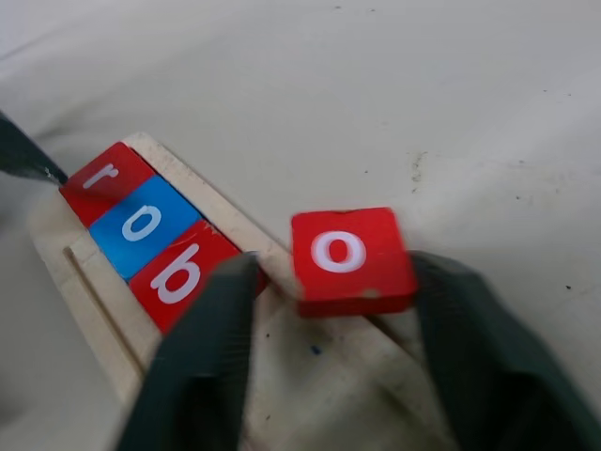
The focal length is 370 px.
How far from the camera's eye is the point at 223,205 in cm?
12.8

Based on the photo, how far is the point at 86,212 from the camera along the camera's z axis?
0.438 feet

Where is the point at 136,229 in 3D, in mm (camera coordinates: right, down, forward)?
(-54, 2, 124)

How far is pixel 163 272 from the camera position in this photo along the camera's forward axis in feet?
0.368

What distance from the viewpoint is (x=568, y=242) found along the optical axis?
99 millimetres

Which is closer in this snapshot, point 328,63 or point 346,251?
point 346,251

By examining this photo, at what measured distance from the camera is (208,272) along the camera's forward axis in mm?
108

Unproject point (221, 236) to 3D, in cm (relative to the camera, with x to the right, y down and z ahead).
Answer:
(-2.3, 0.4, 11.5)

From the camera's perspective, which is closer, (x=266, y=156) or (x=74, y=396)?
(x=74, y=396)

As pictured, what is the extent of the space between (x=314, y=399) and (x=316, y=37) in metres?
0.160

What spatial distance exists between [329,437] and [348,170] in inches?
3.22

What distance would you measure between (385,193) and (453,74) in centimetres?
6.2

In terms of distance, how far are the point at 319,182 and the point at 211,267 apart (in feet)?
0.155

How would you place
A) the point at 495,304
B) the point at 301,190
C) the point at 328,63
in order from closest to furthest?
the point at 495,304 → the point at 301,190 → the point at 328,63

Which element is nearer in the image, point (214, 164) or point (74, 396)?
point (74, 396)

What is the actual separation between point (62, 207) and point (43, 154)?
1.76 inches

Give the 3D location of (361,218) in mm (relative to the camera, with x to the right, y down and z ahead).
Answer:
(19, -2, 107)

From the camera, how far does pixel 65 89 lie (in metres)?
0.205

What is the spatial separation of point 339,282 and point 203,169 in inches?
3.12

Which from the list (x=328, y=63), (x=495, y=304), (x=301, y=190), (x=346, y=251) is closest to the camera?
(x=495, y=304)

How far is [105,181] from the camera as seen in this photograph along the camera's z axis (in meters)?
0.140

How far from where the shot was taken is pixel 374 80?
15.2 cm

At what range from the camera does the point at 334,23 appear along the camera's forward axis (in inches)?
7.15
